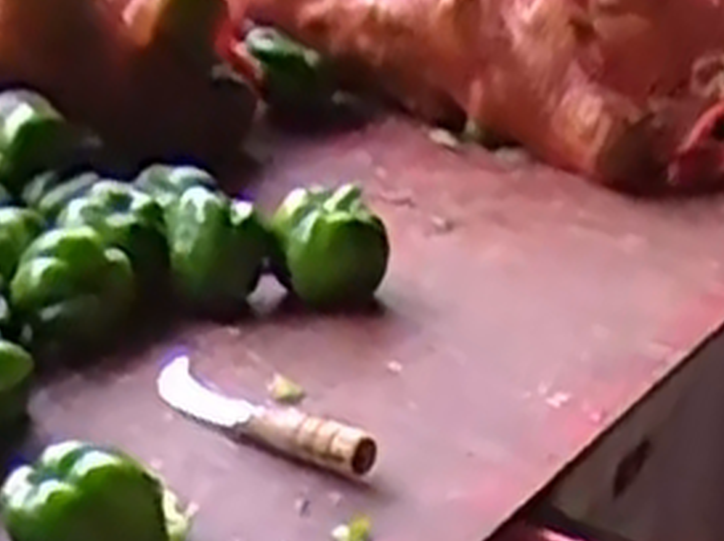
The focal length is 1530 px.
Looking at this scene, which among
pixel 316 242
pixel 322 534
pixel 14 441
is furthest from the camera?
pixel 316 242

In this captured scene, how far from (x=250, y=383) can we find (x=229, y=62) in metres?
0.528

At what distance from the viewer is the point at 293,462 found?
91.5 cm

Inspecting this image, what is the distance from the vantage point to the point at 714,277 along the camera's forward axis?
1.151 metres

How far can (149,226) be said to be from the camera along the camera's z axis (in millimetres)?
1084

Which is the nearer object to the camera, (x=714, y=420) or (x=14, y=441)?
(x=14, y=441)

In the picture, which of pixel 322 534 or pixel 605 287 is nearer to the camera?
pixel 322 534

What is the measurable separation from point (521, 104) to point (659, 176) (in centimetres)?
14.4

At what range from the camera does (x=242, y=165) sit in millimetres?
1340

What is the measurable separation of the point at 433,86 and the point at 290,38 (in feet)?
0.551

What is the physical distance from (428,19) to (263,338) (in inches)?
17.34

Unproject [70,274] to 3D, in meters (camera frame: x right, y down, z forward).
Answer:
(-0.190, 0.002, 1.024)

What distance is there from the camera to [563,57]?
4.230 ft

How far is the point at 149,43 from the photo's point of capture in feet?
4.168

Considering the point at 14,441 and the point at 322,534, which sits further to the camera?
the point at 14,441

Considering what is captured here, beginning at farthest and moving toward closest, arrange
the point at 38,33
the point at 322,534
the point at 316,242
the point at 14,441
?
the point at 38,33 → the point at 316,242 → the point at 14,441 → the point at 322,534

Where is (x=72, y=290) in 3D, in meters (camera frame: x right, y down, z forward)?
(-0.188, 0.013, 1.024)

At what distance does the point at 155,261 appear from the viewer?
1073 mm

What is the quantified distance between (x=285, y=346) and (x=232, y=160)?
328 mm

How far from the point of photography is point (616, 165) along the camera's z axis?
1.312 meters

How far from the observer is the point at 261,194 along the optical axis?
134.4 centimetres

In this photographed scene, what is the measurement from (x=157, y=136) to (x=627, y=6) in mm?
435

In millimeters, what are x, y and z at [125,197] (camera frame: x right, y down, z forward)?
(-167, -52, 1103)
